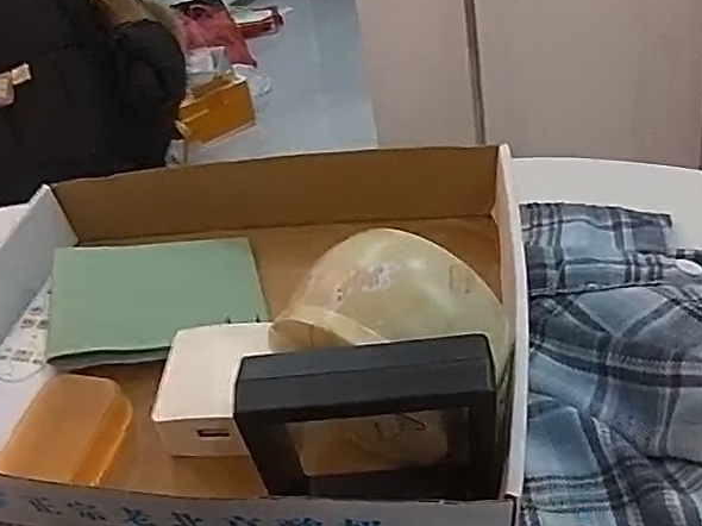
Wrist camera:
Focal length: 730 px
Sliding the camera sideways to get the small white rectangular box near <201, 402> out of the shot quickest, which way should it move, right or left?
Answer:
right
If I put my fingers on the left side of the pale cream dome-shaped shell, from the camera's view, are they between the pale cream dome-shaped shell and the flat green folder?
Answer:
yes
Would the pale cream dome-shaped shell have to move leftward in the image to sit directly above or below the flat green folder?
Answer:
yes
